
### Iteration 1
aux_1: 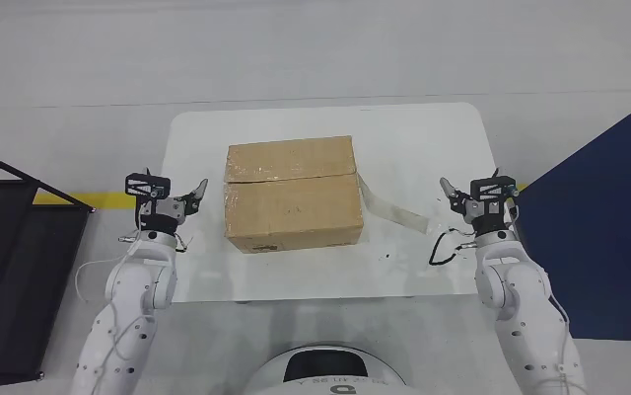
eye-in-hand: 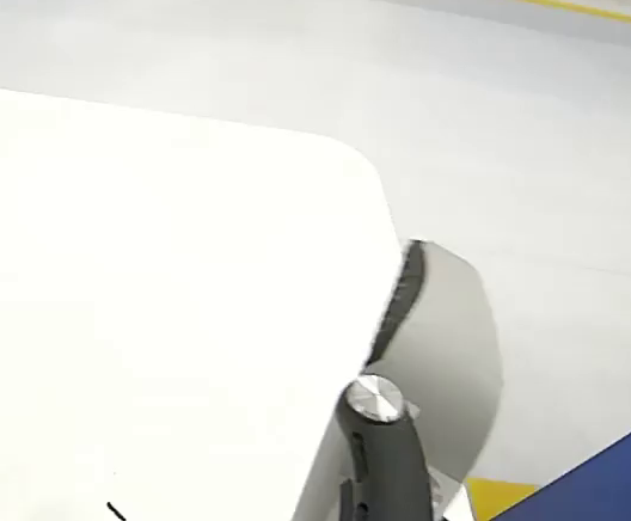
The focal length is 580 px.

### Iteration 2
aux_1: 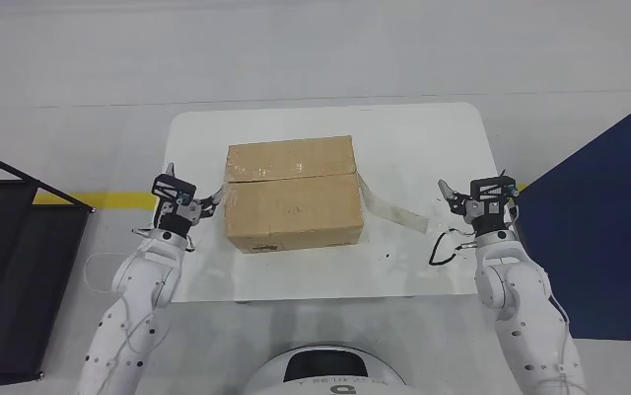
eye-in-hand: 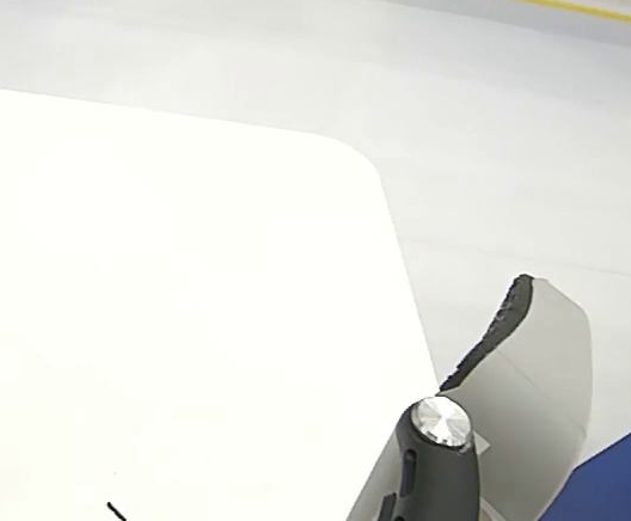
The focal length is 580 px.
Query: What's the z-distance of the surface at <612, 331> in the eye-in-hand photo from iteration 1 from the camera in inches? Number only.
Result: 59.0
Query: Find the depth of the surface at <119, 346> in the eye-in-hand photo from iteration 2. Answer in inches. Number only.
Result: 12.8
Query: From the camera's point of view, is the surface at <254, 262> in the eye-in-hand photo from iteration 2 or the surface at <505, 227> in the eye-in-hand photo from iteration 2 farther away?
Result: surface at <505, 227> in the eye-in-hand photo from iteration 2
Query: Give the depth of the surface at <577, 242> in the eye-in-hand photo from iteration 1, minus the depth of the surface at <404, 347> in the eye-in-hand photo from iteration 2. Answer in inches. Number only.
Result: 51.4
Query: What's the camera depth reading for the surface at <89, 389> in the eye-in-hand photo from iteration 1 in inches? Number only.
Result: 11.8
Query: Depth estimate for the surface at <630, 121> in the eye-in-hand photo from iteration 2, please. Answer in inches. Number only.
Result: 89.5
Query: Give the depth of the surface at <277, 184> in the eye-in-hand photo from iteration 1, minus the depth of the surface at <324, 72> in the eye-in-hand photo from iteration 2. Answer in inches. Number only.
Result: -59.3
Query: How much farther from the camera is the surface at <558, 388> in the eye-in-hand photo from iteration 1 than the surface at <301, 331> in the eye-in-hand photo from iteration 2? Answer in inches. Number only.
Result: 37.5
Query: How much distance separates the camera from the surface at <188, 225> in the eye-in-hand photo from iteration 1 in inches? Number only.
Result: 15.9
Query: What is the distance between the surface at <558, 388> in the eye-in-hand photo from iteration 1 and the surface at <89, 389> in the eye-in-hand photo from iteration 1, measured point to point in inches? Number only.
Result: 47.7
